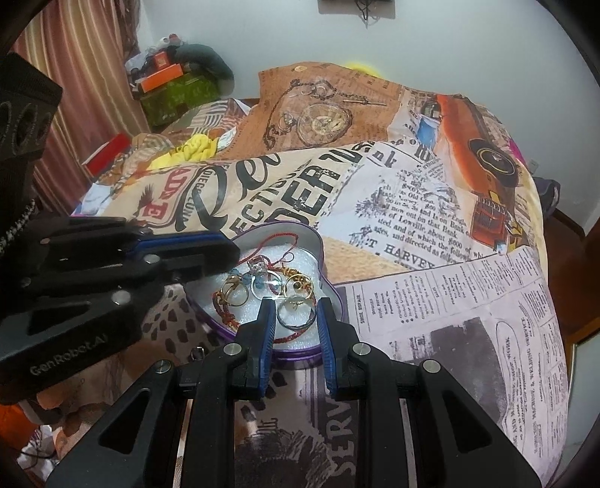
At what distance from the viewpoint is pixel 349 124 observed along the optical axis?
17.21 inches

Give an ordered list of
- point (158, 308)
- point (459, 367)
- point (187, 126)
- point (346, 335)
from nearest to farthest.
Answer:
point (346, 335) < point (459, 367) < point (158, 308) < point (187, 126)

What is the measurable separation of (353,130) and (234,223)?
340 mm

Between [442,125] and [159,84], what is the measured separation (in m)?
1.525

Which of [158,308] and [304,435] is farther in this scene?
[158,308]

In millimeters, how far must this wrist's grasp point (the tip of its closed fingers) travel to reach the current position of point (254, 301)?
30

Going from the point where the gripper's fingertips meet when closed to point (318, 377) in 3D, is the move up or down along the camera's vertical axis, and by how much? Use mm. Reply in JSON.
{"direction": "down", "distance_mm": 45}

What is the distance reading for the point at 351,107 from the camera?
454mm

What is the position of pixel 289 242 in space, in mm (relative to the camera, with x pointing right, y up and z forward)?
(-2, 4, 176)

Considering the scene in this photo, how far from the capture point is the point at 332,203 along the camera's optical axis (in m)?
0.237

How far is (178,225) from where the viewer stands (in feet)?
0.856

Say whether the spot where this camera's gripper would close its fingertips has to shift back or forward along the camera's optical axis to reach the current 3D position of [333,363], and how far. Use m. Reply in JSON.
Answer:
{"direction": "back", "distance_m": 0.055}

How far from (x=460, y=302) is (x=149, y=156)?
38.39 inches

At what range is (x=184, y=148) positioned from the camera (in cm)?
51.7

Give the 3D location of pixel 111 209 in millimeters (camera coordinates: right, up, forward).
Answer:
(-314, 68, 310)

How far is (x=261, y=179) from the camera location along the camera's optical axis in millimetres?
297

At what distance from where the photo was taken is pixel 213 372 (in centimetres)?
6.5

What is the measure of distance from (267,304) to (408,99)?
2.339 feet

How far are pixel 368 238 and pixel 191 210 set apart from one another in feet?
0.689

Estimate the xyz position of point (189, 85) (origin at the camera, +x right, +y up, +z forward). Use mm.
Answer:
(-686, 1093, 1157)

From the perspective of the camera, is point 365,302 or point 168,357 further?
point 365,302

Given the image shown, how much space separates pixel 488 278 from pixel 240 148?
0.566 meters

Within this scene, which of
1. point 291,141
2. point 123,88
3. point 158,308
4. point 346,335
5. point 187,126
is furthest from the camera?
point 123,88

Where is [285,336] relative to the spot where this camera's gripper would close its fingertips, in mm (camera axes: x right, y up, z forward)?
(-5, -15, 0)

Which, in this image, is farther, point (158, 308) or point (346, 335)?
point (158, 308)

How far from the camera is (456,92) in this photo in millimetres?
811

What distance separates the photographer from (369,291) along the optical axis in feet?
0.553
